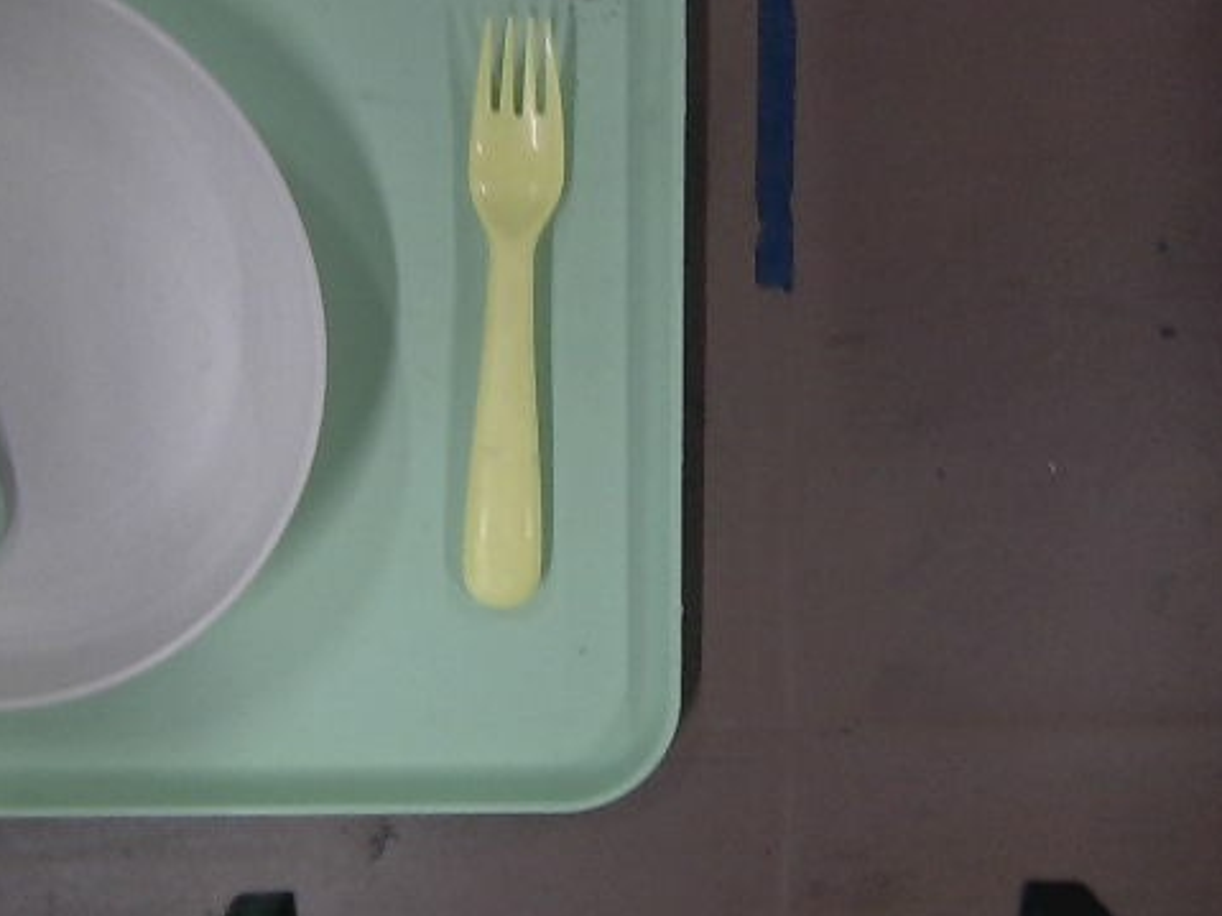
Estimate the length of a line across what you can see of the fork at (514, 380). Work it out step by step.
Physical size ~ 16.0 cm
Edges: (513, 606), (517, 21)
Size in the image = sqrt((517 - 513)**2 + (606 - 21)**2) = 585 px
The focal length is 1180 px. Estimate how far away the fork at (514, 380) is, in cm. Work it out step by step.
Depth = focal length * physical size / size in the image = 1180 * 16.0 / 585 = 32.3 cm
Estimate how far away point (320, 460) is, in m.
0.334
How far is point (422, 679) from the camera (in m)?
0.345
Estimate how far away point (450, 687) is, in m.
0.346
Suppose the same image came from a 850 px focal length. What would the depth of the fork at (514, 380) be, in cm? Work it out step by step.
Depth = focal length * physical size / size in the image = 850 * 16.0 / 585 = 23.2 cm
